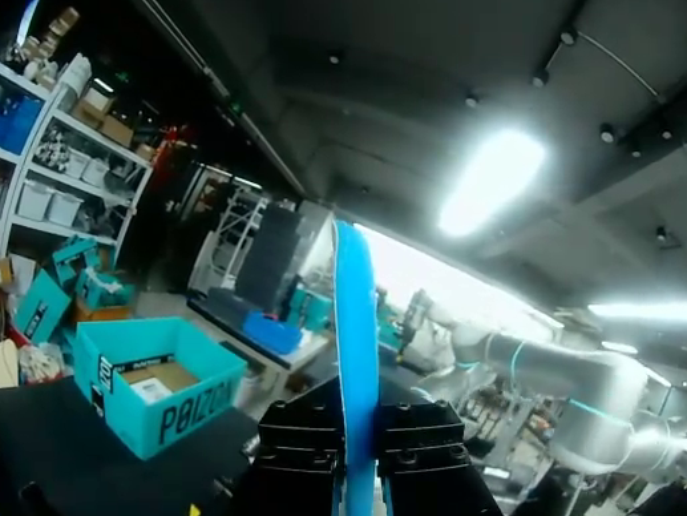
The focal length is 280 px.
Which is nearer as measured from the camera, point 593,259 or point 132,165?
point 132,165

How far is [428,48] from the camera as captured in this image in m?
1.824

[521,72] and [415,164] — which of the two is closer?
[521,72]

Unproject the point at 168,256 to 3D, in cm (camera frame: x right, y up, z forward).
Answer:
(-270.1, 7.5, 371.7)

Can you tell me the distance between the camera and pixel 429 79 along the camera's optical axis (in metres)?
2.162

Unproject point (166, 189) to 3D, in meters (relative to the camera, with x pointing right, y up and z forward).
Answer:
(-1.909, 0.765, 2.535)

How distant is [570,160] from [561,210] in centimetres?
78.3

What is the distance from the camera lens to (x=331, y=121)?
4.007 m

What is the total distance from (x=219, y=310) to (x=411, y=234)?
4.895 meters

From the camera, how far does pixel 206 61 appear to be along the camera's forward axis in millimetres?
2488

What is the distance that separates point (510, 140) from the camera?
65.42 inches

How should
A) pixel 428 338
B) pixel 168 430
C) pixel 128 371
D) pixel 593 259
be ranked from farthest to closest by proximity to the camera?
1. pixel 428 338
2. pixel 593 259
3. pixel 128 371
4. pixel 168 430

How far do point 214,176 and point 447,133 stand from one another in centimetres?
394.5

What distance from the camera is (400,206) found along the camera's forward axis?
5875 millimetres

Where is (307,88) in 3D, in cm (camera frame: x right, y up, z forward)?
(-49.8, 223.5, 319.7)

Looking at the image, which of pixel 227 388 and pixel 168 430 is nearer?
pixel 168 430

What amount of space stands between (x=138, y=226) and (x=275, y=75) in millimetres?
2591

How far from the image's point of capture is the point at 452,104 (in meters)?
2.308

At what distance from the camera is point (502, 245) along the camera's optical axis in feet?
13.807

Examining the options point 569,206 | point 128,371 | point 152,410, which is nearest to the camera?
point 152,410

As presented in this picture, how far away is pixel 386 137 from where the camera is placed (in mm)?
3661

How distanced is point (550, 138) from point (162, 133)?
3595 mm

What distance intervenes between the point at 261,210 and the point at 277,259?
9.577ft
